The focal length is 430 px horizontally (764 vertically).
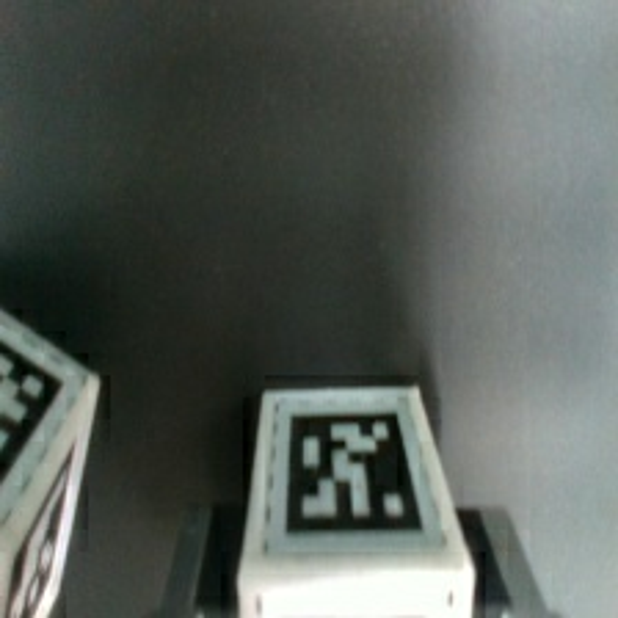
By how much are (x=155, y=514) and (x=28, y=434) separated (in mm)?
26

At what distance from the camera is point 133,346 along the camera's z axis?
77mm

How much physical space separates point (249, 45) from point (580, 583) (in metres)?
0.089

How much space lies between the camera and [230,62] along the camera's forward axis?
69 millimetres

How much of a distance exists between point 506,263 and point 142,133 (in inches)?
2.48

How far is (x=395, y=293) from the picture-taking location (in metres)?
0.077

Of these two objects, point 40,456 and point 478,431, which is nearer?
point 40,456

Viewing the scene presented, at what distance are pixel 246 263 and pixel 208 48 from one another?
2.0cm

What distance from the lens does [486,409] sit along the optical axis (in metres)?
0.083

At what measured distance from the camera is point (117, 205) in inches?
2.84

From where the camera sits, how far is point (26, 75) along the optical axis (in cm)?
6.7

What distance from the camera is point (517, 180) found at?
74 mm

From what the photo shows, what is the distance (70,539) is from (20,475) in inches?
1.10

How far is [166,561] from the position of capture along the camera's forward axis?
0.280 ft

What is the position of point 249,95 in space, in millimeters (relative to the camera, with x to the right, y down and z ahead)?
(-10, -19, 70)

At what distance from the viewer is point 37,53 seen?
2.63 inches

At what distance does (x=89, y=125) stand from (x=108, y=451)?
3.3 cm

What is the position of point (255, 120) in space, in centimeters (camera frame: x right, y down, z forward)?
(-0.9, -1.7, 7.0)

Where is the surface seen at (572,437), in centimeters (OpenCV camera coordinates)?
(5.0, 1.4, 8.5)
